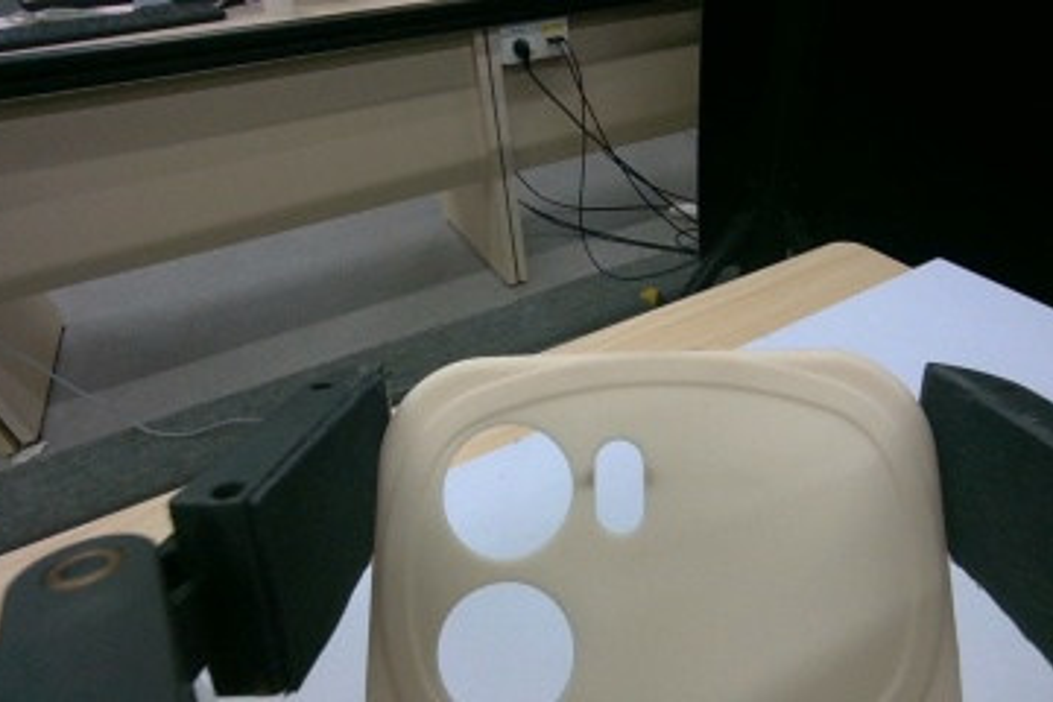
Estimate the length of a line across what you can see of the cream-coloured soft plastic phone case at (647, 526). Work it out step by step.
Actual size ≈ 7.5 cm
Edge pixels: (378, 526), (940, 526)
Apparent size = 940 − 378 = 562 px
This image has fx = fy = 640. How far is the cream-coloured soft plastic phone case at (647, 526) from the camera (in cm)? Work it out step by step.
Depth = focal length × actual size ÷ apparent size = 640 × 7.5 ÷ 562 = 8.5 cm
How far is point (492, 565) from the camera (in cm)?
8.4
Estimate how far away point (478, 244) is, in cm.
197.8
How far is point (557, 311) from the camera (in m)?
1.707
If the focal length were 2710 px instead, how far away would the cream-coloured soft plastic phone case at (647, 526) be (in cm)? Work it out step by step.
Depth = focal length × actual size ÷ apparent size = 2710 × 7.5 ÷ 562 = 36.2 cm
